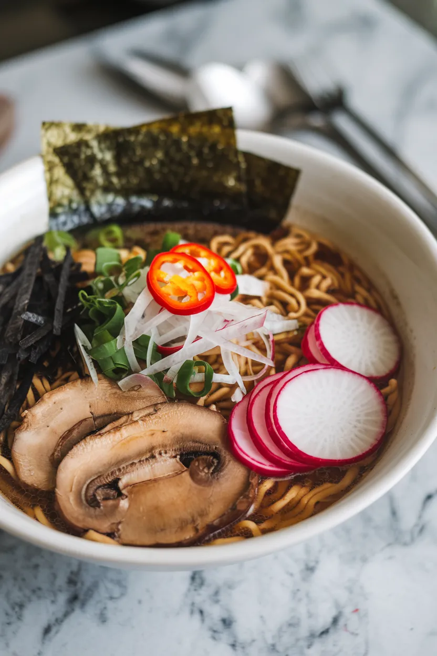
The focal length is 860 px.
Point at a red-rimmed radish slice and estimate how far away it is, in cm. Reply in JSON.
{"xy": [330, 415], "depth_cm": 27.2}
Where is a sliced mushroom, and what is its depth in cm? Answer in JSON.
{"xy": [156, 478], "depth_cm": 25.8}
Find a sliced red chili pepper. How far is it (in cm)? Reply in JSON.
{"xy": [211, 266], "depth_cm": 30.1}
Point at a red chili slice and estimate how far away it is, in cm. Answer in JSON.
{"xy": [180, 284], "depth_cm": 28.9}
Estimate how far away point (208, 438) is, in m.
0.27
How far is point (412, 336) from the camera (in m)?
0.30
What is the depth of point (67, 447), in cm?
26.5
